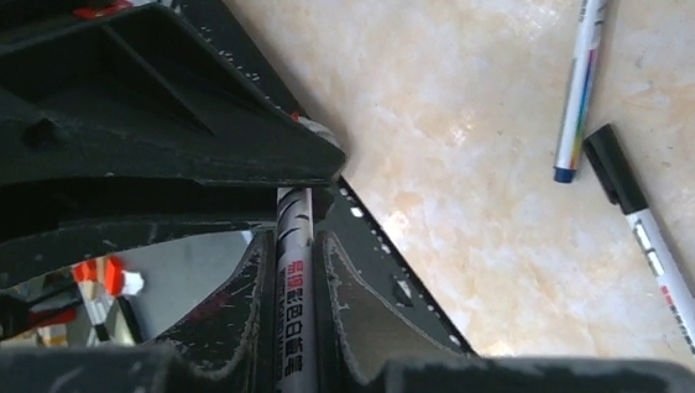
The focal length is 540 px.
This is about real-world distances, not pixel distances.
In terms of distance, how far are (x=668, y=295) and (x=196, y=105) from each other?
0.700ft

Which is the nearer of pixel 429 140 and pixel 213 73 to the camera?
pixel 213 73

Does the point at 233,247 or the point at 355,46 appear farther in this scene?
the point at 233,247

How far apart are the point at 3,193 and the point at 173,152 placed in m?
0.056

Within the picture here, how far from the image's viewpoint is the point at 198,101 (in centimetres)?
15.0

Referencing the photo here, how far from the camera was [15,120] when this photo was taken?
11.0 centimetres

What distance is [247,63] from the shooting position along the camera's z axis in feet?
1.386

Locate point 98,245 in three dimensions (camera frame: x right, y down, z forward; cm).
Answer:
(-7.1, 1.4, 15.0)

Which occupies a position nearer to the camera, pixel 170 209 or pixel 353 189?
pixel 170 209

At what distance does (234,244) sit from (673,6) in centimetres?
38.9

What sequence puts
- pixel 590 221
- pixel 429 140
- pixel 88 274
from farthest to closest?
1. pixel 88 274
2. pixel 429 140
3. pixel 590 221

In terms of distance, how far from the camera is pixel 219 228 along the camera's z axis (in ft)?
0.523

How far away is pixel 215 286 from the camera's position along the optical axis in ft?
1.760

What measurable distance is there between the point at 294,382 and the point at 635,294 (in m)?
0.221

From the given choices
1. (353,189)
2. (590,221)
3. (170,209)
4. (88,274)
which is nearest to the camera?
(170,209)

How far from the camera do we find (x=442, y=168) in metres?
0.328

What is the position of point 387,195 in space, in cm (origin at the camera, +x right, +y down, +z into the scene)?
(2.7, -0.1, 36.4)

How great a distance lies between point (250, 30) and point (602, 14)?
0.974 feet

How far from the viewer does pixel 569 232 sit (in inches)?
10.91

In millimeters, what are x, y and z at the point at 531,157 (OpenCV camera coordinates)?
(96, -21, 286)

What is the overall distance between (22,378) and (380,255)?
0.342 metres

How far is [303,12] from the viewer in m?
0.402

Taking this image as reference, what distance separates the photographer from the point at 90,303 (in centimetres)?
78.8
